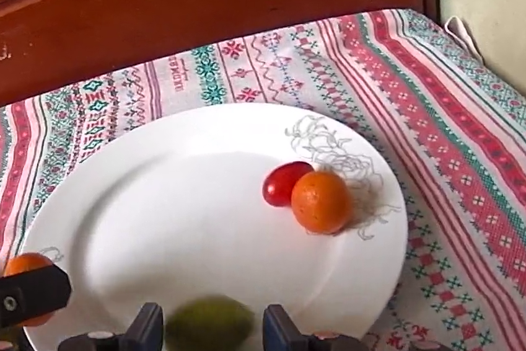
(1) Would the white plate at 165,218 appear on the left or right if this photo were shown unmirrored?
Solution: Left.
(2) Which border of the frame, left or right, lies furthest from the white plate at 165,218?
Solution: Right.
